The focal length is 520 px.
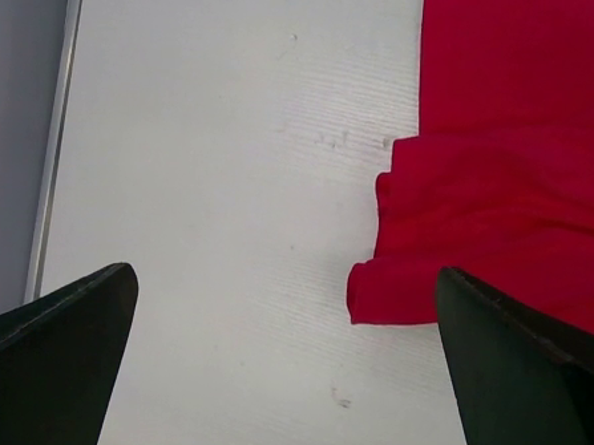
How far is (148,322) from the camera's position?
17.05 inches

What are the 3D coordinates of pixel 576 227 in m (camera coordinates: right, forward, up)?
(0.171, 0.314, -0.003)

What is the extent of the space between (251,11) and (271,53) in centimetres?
3.7

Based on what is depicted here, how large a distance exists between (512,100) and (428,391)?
20.5 centimetres

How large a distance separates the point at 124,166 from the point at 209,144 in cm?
8.1

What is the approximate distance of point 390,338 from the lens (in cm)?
36.9

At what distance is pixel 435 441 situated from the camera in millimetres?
364

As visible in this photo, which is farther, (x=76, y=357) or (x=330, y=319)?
(x=330, y=319)

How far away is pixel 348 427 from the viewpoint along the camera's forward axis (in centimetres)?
38.3

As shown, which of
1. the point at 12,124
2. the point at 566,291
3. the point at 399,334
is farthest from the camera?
the point at 12,124

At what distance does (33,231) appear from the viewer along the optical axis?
20.14 inches

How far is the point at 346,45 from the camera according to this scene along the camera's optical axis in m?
0.365

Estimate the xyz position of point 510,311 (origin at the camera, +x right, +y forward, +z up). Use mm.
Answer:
(44, 105, -18)

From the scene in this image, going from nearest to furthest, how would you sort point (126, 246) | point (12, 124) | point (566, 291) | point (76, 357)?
point (76, 357), point (566, 291), point (126, 246), point (12, 124)

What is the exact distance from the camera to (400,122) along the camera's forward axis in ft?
1.171

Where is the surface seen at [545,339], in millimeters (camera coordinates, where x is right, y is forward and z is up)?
(44, 91, -21)

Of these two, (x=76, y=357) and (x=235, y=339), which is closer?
(x=76, y=357)

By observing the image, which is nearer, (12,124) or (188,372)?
(188,372)

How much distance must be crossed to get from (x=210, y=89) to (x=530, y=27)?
23.0cm

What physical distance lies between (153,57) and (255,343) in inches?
9.49

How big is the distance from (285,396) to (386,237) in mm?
147

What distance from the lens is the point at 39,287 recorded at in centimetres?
48.1

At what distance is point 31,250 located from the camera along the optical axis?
20.21 inches
